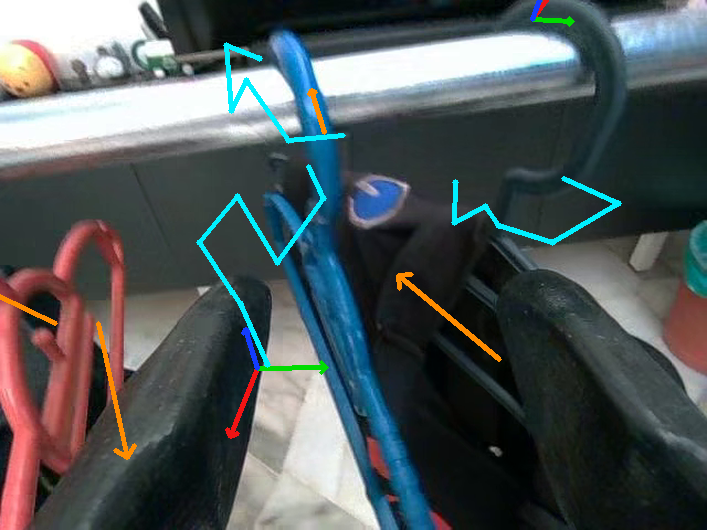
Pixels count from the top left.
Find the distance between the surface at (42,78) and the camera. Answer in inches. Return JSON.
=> {"result_in": 38.5}
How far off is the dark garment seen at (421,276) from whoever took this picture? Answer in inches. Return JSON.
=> {"result_in": 8.6}
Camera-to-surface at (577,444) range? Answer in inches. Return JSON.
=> {"result_in": 2.8}
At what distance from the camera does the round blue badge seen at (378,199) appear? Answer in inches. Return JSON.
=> {"result_in": 9.5}
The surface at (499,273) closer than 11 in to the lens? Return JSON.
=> {"result": true}
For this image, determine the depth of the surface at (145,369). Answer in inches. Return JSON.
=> {"result_in": 2.6}
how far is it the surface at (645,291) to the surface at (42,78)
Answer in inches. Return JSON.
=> {"result_in": 59.5}
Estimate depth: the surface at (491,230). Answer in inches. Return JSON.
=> {"result_in": 7.8}
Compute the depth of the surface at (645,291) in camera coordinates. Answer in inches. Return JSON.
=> {"result_in": 45.3}
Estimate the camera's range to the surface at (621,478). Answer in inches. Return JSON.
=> {"result_in": 2.4}
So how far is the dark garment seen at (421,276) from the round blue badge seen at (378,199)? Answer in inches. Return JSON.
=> {"result_in": 2.0}
